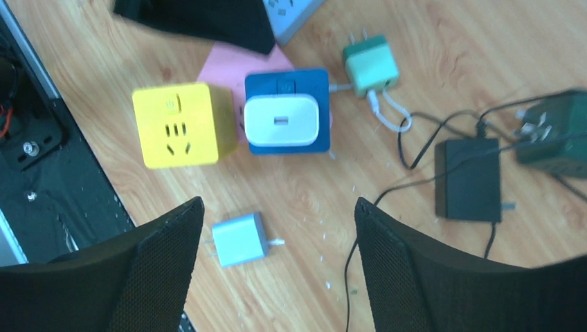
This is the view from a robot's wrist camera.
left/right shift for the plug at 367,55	75 millimetres to the right
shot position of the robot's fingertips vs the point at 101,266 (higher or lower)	higher
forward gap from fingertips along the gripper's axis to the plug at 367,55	169 millimetres
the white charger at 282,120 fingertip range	49 millimetres
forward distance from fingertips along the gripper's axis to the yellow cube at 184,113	85 millimetres
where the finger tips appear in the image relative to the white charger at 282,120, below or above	below
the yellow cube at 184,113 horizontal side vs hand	left
